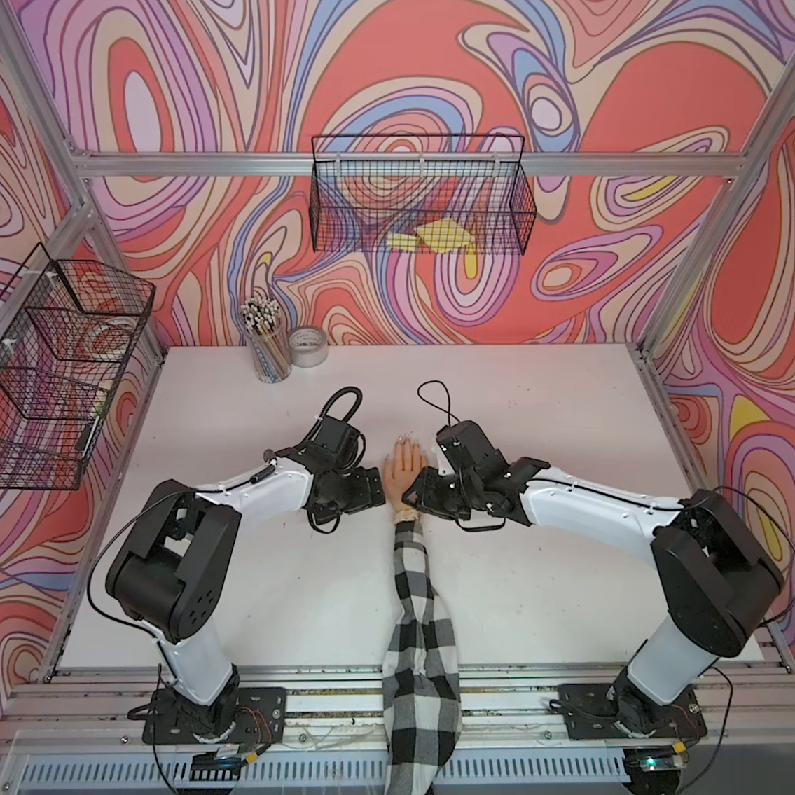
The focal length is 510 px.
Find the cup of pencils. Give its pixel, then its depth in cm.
(270, 346), 108.5 cm
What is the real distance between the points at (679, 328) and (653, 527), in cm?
82.6
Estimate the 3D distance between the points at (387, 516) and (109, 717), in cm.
52.1
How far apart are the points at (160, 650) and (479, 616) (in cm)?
50.4
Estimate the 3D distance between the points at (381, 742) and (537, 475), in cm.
44.6
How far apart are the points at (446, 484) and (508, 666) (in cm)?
31.6
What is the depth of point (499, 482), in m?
0.665
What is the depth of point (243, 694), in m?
0.760
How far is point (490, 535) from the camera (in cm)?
92.4
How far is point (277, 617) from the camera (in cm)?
84.3
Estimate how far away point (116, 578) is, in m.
0.487
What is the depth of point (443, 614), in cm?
82.6
